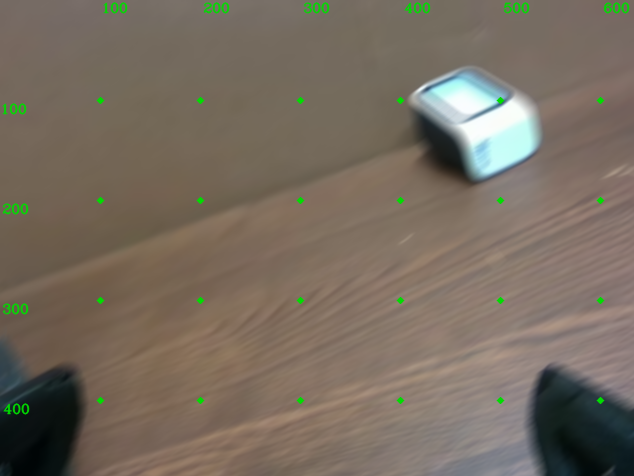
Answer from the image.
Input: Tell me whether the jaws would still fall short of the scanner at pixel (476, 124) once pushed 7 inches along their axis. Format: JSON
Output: {"value": true}
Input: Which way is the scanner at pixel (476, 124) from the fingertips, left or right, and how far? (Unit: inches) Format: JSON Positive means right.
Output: {"right_in": 7.4}
